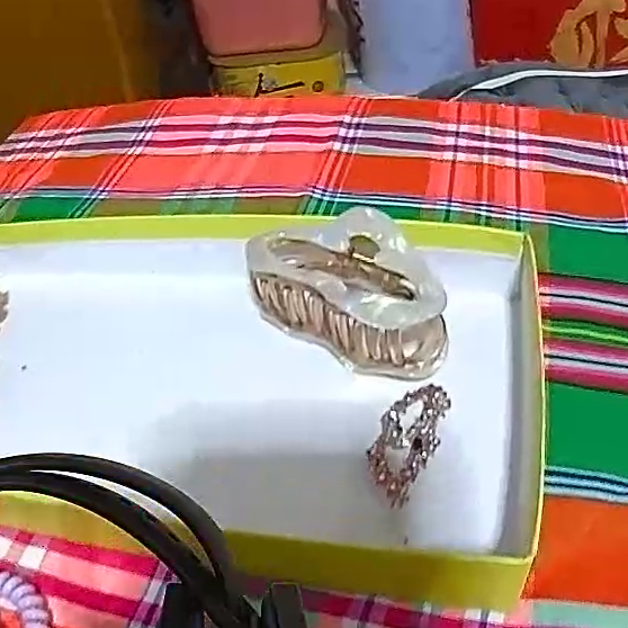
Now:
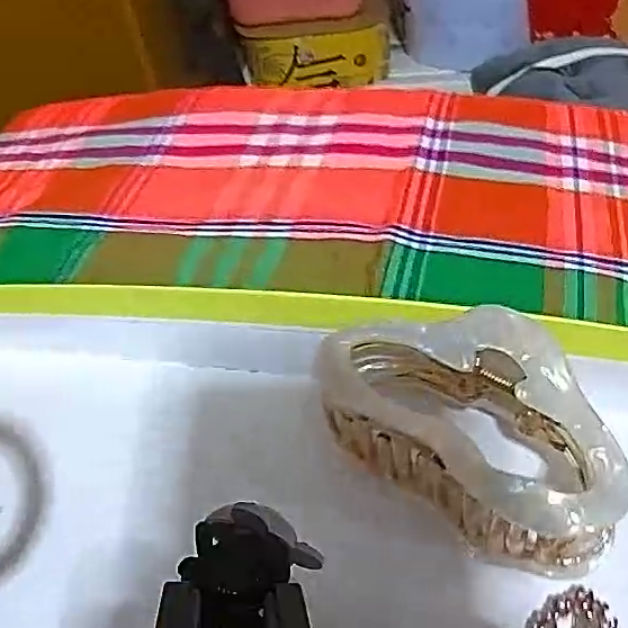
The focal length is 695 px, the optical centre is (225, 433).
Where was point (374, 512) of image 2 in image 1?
[286, 350]
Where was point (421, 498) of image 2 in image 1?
[317, 335]
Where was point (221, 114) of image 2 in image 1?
[189, 117]
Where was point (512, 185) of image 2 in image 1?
[405, 158]
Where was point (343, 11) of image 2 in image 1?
[305, 42]
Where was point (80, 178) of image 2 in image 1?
[79, 163]
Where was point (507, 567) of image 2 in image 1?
[377, 375]
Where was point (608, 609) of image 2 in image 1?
[448, 399]
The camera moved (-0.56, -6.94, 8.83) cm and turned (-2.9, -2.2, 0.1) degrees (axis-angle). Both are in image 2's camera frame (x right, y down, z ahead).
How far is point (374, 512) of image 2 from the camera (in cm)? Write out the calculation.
Same point in image 1: (286, 350)
Lens distortion: small
Without the rotation = (286, 350) rotated by (2.9, 2.2, -0.1) degrees = (313, 314)
Shift in y = 314 − 512 = -198 px
Pixels from centre = 314 − 433 = -119 px
Depth = (focal length × move down − pixels from centre × move ahead) / shift = (695 × (-6.94) − (-119) × 8.83) / (-198) = (-4823.3 − (-1050.77)) / (-198) = -3772.53 / (-198) = 19.1 cm
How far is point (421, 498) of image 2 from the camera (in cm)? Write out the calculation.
Same point in image 1: (317, 335)
Lens distortion: too large to triangulate
Estimated depth ≈ 18.1 cm
